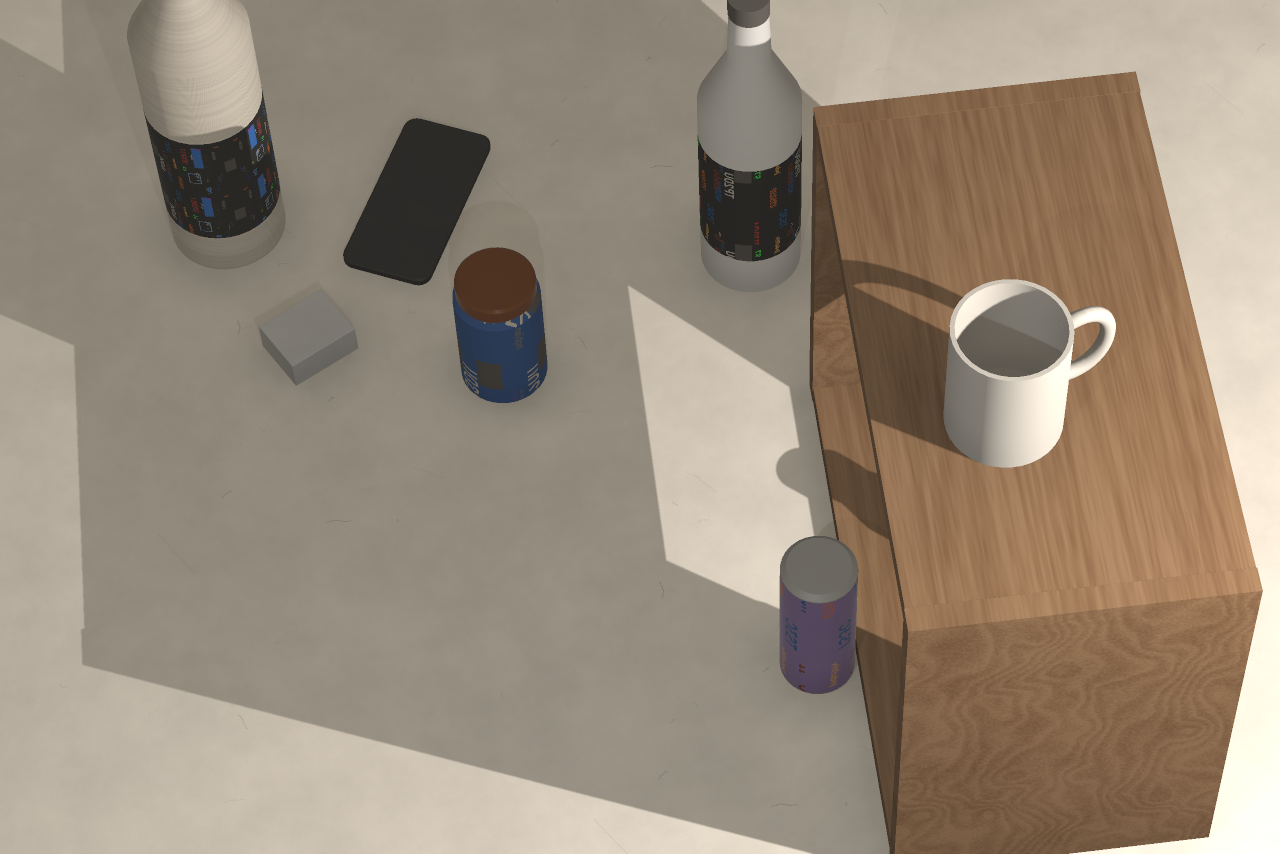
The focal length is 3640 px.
Give me the range from the camera to pixel (731, 158). (in feet) A rough figure will do. Don't use digits.
Answer:
Nine feet
Tell me how far into the scene the mug near (1014, 347) sits, measured from the camera. (in feet) A rough figure will do. Don't use digits.
Answer:
Eight feet
Quick check: how far is the block near (308, 337) from pixel (731, 158) (feet)? A rough figure will do. Don't use digits.
Answer:
One foot
Estimate the true distance between pixel (400, 413) and the mug near (1014, 347). (in feet) A rough figure will do. Don't use digits.
Answer:
Two feet
Can you tell how far the block near (308, 337) is from the camera (feet)? A rough figure will do. Don't use digits.
Answer:
Nine feet
